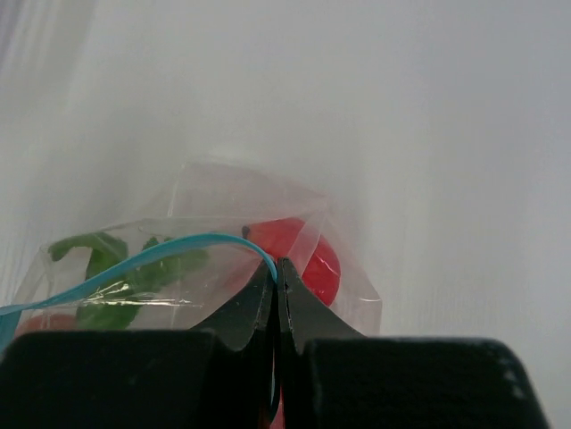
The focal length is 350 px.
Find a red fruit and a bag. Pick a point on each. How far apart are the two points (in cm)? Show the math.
Red fruit: pixel (274, 236), depth ≈ 24.9 cm
Bag: pixel (171, 292), depth ≈ 24.1 cm
Gap in the image plane ≈ 8.1 cm
Depth gap = 24.9 - 24.1 = 0.8 cm
Total distance = √(gap in the image plane² + depth gap²) = √(8.1² + 0.8²) = 8.1 cm
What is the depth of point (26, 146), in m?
0.241
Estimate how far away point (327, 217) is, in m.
0.257
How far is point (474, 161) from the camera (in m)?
0.280
